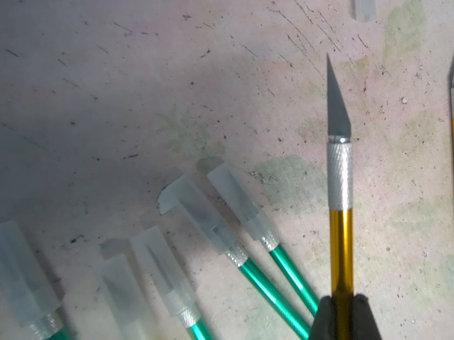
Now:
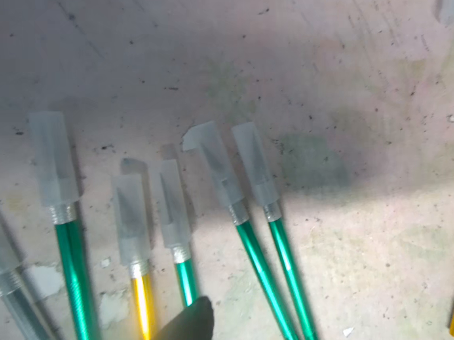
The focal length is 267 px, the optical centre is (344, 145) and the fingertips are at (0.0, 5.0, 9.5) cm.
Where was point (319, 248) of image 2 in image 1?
[323, 257]
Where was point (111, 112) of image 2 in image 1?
[70, 201]
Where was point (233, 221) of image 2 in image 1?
[234, 264]
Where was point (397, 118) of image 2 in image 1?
[358, 115]
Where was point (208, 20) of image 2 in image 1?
[150, 78]
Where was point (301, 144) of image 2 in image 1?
[278, 168]
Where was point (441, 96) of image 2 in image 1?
[390, 83]
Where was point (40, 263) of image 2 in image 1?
out of view
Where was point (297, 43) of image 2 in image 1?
[247, 74]
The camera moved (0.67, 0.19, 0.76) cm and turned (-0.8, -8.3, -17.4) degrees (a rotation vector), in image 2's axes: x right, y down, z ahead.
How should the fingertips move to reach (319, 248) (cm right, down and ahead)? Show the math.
In image 1: (323, 257)
Lens distortion: small, but non-square pixels can throw off triangulation
Estimated depth ≈ 15.0 cm
Right of the camera ≈ -1.4 cm
Down from the camera ≈ 5.4 cm
Offset = (right, down, depth) - fingertips = (-1.4, 5.4, 15.0) - (0.0, 5.0, 9.5) = (-1.4, 0.4, 5.5) cm
Would closing now pinch that exact spot? no
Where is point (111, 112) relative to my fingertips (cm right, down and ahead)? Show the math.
In image 1: (70, 201)
Lens distortion: small
Without the rotation = (70, 201) rotated by (0.8, 8.3, 17.4) degrees = (136, 122)
Disparity in x = 136 - 111 = 25 px
Pixels from centre = 136 - 344 = -208 px
Depth = (focal length · move right - pixels from centre · move ahead) / disparity = (267 · 0.67 - (-208) · 0.76) / 25 = (178.89 - (-158.08)) / 25 = 336.97 / 25 = 13.5 cm
Right of the camera = (x - centre x) · depth / focal length = (111 - 344) · 13.5 / 267 = -11.8 cm
Down from the camera = (y - centre y) · depth / focal length = (112 - 145) · 13.5 / 267 = -1.7 cm
Offset = (right, down, depth) - fingertips = (-11.8, -1.7, 13.5) - (0.0, 5.0, 9.5) = (-11.8, -6.7, 4.0) cm
Would closing now pinch that exact spot? no
